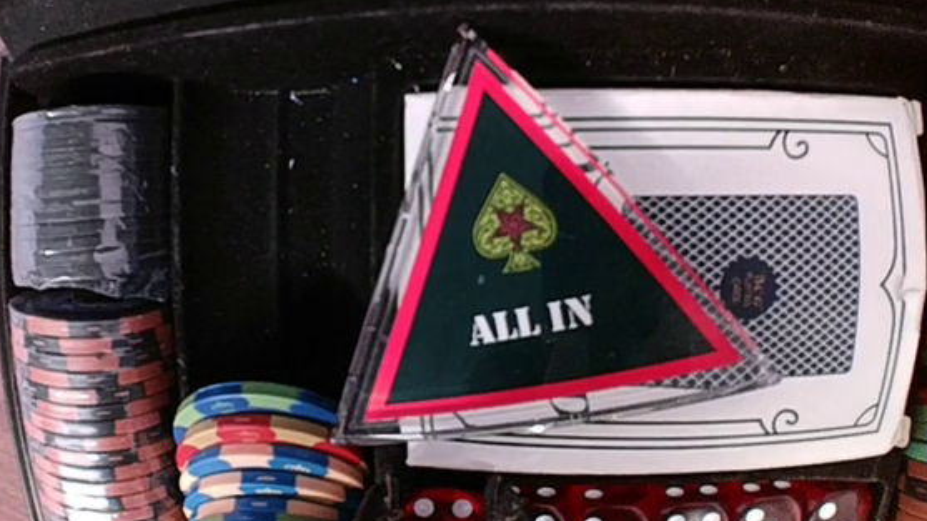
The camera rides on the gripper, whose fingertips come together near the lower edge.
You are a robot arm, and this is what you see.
The camera is separated from the case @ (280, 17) by 8.3 centimetres.
The left-right offset of the case with respect to the end effector is 2.6 centimetres to the left.
